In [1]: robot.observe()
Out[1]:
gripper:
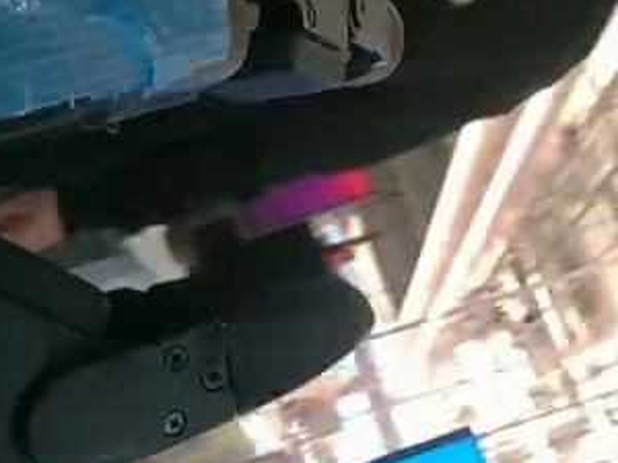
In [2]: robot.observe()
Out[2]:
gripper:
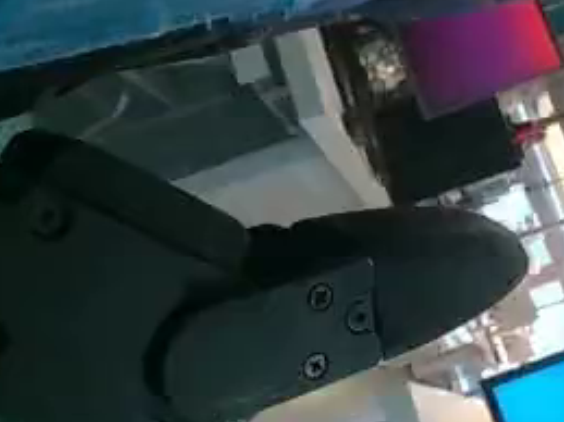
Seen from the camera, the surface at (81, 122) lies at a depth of 2.0 meters.
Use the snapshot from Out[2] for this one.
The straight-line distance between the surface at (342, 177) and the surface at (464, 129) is 0.5 meters.
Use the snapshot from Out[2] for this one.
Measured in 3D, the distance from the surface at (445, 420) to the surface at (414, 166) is 0.9 meters.
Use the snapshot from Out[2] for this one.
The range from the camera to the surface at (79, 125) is 2.0 meters.
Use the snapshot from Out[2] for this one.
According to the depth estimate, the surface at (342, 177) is 2.1 meters from the camera.
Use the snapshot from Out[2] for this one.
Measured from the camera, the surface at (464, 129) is 2.3 meters away.
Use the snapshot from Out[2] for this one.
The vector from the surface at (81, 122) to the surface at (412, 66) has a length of 0.9 meters.
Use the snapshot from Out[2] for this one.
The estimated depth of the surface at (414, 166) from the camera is 2.4 meters.
